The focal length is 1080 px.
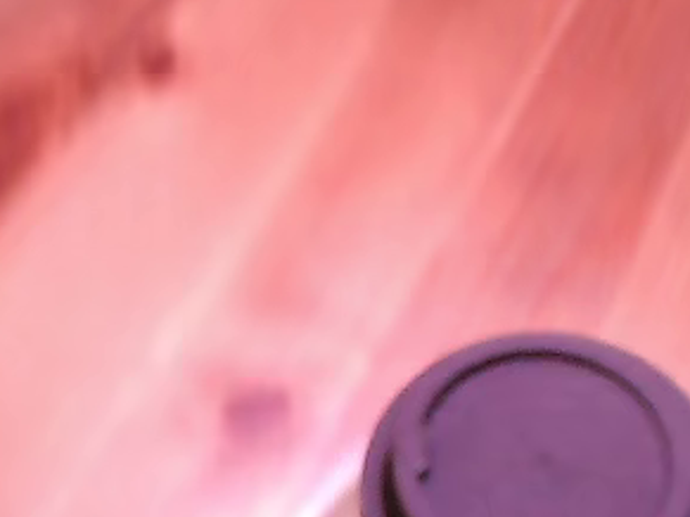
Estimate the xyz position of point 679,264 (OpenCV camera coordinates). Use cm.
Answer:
(8.6, 0.1, 27.1)

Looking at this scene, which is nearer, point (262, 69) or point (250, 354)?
point (250, 354)

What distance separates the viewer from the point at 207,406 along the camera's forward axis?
9.65 inches

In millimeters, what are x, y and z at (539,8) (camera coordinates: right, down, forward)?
(56, -72, 313)

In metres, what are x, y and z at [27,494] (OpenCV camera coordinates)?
(-0.066, 0.050, 0.233)

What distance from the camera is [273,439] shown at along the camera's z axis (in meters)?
0.242

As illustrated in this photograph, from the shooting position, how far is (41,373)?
0.247 m

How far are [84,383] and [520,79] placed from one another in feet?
0.463

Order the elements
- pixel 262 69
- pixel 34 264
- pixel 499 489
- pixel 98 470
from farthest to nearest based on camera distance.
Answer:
pixel 262 69, pixel 34 264, pixel 98 470, pixel 499 489

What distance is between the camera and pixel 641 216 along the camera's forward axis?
0.913 feet

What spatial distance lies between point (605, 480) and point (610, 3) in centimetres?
24.3

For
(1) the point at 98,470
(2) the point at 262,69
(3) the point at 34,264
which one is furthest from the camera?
(2) the point at 262,69

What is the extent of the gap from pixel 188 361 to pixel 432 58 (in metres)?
0.111

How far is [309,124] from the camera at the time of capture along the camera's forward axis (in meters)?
0.286

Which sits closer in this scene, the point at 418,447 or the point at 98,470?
the point at 418,447

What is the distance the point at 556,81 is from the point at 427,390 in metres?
0.210

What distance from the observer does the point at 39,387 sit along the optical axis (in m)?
0.245

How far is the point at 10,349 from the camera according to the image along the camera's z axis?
0.249 metres

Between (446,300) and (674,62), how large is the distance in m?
0.106

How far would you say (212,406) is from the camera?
0.804 ft

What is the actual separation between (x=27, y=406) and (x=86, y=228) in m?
0.046

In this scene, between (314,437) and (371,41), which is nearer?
(314,437)

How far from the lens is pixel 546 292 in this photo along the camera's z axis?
0.265 metres
